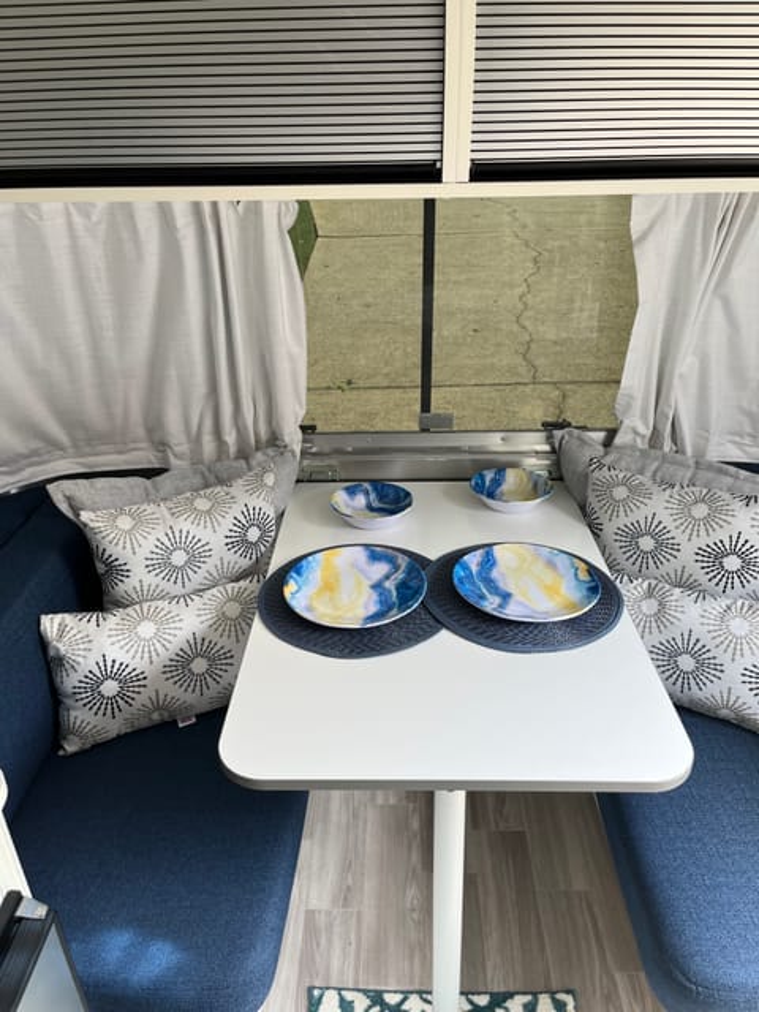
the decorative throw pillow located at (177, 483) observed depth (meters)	2.31
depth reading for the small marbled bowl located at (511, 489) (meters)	2.35
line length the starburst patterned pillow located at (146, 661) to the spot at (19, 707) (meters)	0.23
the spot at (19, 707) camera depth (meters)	1.94
